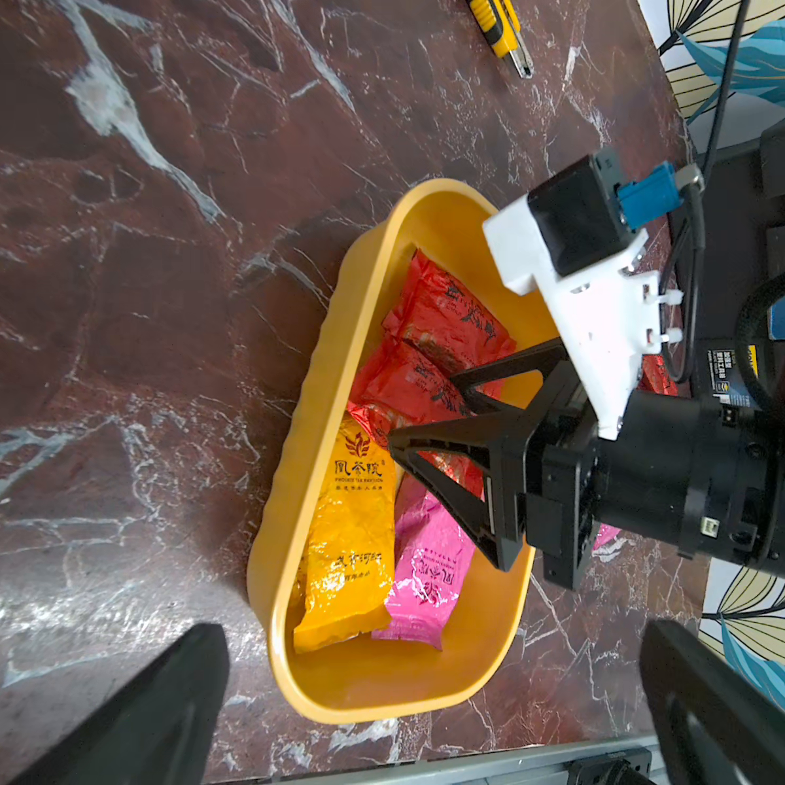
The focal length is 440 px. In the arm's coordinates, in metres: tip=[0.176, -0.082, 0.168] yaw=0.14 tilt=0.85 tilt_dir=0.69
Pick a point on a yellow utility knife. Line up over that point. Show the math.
Yellow utility knife: at (497, 31)
Where the gripper would land: (201, 489)
Offset right in the picture ~ 0.198 m
Offset up in the picture ~ 0.276 m
Picture right, in the arm's axes = (cos(yaw), sin(yaw)) = (cos(0.14), sin(0.14)) = (0.990, 0.140)
Picture up, in the arm's axes = (-sin(yaw), cos(yaw)) = (-0.140, 0.990)
Move = offset right * picture right + offset up * picture up = 0.198 * (0.990, 0.140) + 0.276 * (-0.140, 0.990) = (0.157, 0.301) m
New position = tip + move = (0.176, -0.082) + (0.157, 0.301) = (0.333, 0.219) m
Length of the move = sqrt(0.157**2 + 0.301**2) = 0.339 m
Lined up already (within 0.02 m)? 0.339 >= 0.02, so no
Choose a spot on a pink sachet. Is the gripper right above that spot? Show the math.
Pink sachet: at (432, 543)
Where the gripper would land: (201, 489)
Offset right in the picture ~ 0.115 m
Offset up in the picture ~ -0.045 m
Picture right, in the arm's axes = (cos(yaw), sin(yaw)) = (cos(0.14), sin(0.14)) = (0.990, 0.140)
Picture up, in the arm's axes = (-sin(yaw), cos(yaw)) = (-0.140, 0.990)
Move = offset right * picture right + offset up * picture up = 0.115 * (0.990, 0.140) + (-0.045) * (-0.140, 0.990) = (0.120, -0.028) m
New position = tip + move = (0.176, -0.082) + (0.120, -0.028) = (0.296, -0.110) m
Length of the move = sqrt(0.120**2 + (-0.028)**2) = 0.123 m
Lined up (within 0.02 m)? 0.123 >= 0.02, so no
